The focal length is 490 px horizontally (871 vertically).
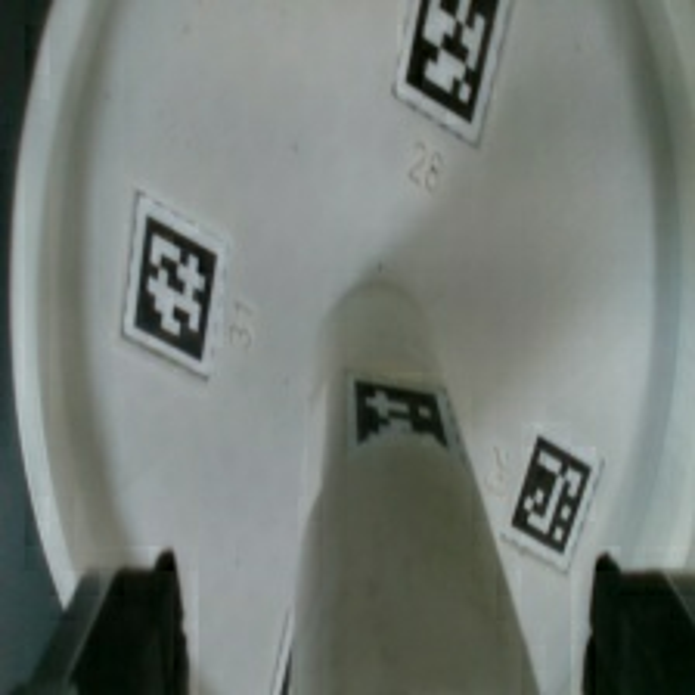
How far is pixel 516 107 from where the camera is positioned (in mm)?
136

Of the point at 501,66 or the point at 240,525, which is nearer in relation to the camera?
the point at 501,66

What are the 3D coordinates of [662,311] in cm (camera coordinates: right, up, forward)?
(9.4, 0.5, 15.0)

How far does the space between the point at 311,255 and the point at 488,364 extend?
5.8 centimetres

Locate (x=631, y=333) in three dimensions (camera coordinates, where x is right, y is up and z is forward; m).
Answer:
(0.086, 0.001, 0.152)

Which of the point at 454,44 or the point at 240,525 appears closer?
the point at 454,44

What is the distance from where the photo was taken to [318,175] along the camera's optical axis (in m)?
0.138

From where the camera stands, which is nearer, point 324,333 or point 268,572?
point 324,333

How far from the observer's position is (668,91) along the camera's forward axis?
0.134 meters

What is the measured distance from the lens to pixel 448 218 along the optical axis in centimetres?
14.2

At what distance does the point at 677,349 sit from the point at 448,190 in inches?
3.08

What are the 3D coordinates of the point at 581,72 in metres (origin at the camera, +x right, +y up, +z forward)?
(0.063, 0.041, 0.135)

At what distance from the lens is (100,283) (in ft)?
0.463

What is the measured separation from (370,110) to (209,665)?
0.388 feet

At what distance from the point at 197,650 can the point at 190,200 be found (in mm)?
88

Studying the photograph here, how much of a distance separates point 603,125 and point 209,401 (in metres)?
0.123

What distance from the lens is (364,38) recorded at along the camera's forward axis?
5.14 inches

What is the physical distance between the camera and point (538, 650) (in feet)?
0.575

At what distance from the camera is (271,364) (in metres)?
0.149

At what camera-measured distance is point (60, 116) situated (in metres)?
0.129

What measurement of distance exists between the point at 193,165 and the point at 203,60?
0.053 ft
